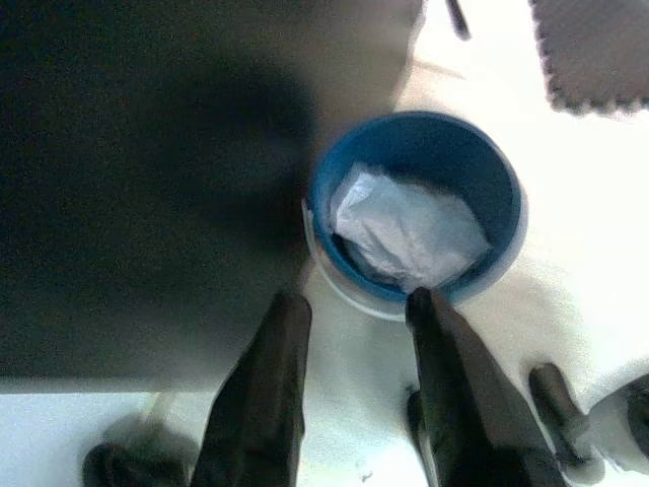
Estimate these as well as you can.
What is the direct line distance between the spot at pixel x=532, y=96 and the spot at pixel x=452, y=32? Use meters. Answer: Estimated: 0.225 m.
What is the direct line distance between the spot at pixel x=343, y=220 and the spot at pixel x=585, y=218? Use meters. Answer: Estimated: 0.460 m.
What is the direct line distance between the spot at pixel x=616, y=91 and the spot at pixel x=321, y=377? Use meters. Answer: Estimated: 0.802 m.
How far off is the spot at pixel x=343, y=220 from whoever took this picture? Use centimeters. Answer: Estimated at 63.1 cm.
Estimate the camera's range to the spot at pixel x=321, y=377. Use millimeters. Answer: The camera is 705 mm from the spot at pixel x=321, y=377.
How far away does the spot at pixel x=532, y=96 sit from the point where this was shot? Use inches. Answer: Depth: 33.3 in.
